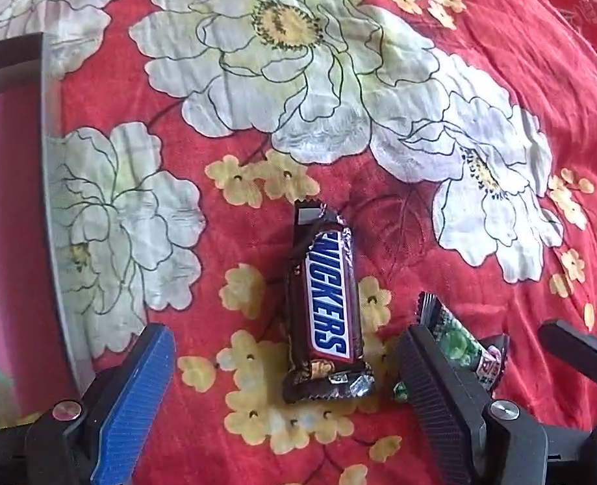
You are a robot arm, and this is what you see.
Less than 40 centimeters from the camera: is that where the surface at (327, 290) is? yes
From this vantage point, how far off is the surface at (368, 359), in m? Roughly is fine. 0.17 meters
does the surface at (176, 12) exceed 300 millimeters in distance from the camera no
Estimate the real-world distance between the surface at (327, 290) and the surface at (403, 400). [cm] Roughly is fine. 7 centimeters
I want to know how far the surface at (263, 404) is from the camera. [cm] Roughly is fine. 16 centimeters
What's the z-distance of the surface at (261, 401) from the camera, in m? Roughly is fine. 0.16 meters
